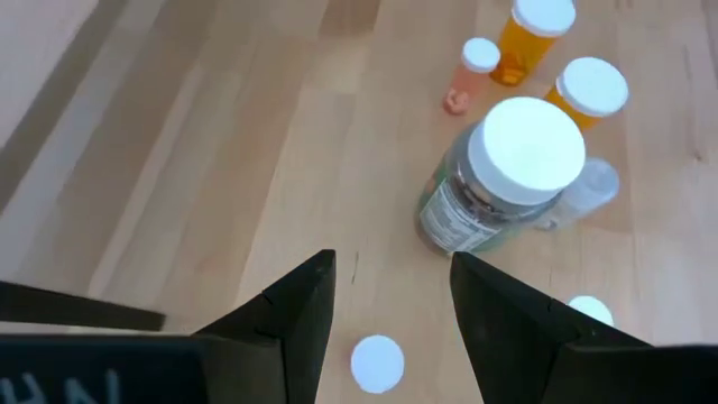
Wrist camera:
Question: I need to point straight at the white cap located at (x=527, y=149). How much left/right, how much up/down in cm?
Answer: About 6.4 cm right and 2.4 cm up.

Question: In the wrist cam view, is the pink-red bottle located at (x=479, y=54) up or down from where the gripper points, and by how much in cm?
Answer: Just 6.9 cm up.

Question: Does the small white bottle located at (x=591, y=191) lie on the left-hand or right-hand side of the gripper?
Answer: Going by the photo, right.

